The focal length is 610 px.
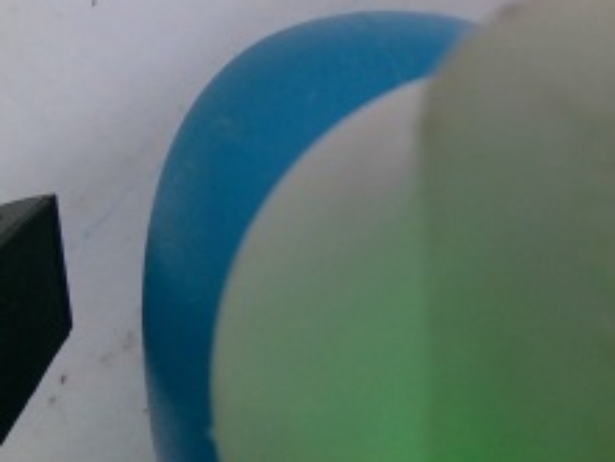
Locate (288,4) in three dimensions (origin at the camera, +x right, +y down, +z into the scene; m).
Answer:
(-0.008, -0.087, 0.227)

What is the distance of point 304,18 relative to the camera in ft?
0.744

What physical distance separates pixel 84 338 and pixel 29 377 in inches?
5.10

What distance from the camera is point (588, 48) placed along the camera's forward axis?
0.222 meters

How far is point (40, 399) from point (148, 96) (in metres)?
0.115

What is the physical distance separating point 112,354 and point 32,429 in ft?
0.122

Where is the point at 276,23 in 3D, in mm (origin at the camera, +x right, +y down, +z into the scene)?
(-12, -79, 226)

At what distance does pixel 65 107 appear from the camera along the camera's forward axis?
219 mm

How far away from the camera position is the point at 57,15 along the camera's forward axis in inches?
8.76

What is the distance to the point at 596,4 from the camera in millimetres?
231

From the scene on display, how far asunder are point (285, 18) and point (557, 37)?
0.101 meters

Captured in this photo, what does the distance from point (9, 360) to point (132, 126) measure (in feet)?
0.493

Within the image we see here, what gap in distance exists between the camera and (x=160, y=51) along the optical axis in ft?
0.731

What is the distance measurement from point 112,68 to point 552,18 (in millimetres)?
166

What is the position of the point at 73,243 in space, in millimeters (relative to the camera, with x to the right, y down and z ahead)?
(-84, 4, 214)

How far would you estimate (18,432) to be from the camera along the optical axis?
206mm

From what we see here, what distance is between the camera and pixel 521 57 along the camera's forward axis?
216mm

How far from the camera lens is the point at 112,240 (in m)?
0.215
